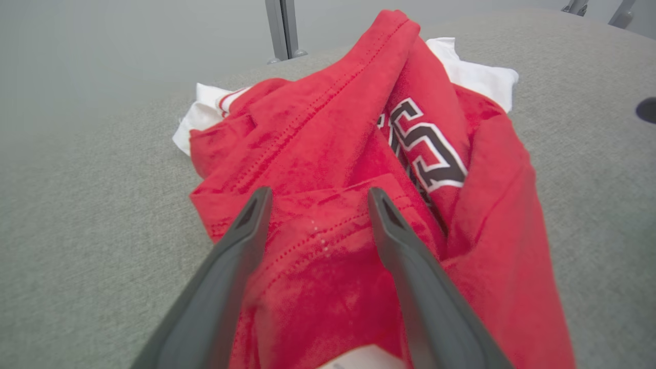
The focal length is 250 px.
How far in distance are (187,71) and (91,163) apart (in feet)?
1.314

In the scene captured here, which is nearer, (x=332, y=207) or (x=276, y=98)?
(x=332, y=207)

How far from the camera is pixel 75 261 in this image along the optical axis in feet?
0.442

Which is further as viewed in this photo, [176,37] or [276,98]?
[176,37]

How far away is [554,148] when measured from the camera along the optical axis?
171 mm

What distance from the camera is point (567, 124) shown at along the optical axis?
0.186 meters

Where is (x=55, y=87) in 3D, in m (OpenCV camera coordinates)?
(-0.501, -0.168, 0.435)

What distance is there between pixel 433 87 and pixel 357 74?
4.4cm

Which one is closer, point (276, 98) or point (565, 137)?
point (276, 98)

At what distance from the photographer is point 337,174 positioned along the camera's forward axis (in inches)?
4.50

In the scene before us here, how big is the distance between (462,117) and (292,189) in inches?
3.86

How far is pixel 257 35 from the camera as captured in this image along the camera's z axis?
20.61 inches

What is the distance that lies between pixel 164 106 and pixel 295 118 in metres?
0.188

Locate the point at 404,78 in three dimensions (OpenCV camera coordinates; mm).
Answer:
(46, -60, 150)

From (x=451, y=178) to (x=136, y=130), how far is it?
249 millimetres

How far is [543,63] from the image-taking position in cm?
24.7

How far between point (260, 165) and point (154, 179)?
104 mm

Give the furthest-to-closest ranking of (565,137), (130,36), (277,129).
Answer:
(130,36)
(565,137)
(277,129)

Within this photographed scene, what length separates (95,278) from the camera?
12.8 centimetres

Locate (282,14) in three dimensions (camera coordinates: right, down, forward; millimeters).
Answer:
(-95, -349, 526)

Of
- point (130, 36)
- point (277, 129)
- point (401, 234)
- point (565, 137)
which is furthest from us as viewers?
point (130, 36)

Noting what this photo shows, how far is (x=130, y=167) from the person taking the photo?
0.181 meters

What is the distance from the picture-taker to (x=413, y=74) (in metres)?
0.149
